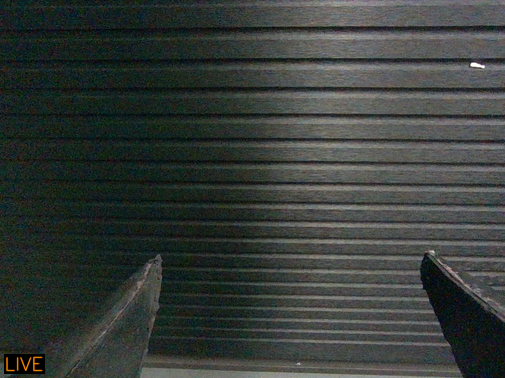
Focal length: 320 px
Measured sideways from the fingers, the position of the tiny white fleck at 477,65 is 6.6in right.
